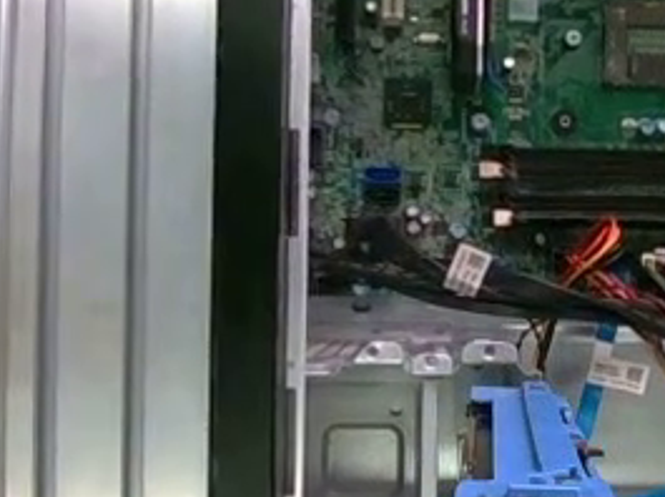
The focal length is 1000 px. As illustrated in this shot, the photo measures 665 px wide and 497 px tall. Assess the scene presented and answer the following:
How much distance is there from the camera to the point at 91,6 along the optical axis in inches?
18.84

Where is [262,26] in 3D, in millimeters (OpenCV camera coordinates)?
(-20, -64, 294)

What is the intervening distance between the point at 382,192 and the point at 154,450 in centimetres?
15.8

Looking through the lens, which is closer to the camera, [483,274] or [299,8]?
[299,8]

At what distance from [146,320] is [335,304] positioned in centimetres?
8.7

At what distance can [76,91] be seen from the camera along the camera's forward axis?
0.478 meters

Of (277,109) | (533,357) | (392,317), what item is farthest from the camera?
(392,317)

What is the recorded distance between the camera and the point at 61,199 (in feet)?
1.564

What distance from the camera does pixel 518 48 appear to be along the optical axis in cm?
44.4

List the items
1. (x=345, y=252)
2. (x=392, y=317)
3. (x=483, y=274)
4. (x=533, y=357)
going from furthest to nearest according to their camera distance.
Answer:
(x=392, y=317) → (x=345, y=252) → (x=533, y=357) → (x=483, y=274)

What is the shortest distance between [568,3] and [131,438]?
28.0 cm

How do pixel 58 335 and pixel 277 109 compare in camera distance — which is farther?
pixel 58 335

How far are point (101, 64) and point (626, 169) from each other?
245 mm

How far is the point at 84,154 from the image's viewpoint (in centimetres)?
47.6

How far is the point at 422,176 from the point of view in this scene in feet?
1.462

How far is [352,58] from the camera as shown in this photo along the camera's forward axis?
0.450 m

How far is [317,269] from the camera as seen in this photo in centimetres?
43.0

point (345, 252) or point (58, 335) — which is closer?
point (345, 252)

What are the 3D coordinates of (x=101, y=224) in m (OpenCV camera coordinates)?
(-0.104, -0.011, 0.474)

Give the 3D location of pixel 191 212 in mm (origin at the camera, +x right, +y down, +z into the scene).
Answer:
(-63, -17, 470)

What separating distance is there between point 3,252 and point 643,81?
0.302 metres

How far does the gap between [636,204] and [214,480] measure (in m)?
0.233

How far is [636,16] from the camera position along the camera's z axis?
43.8cm
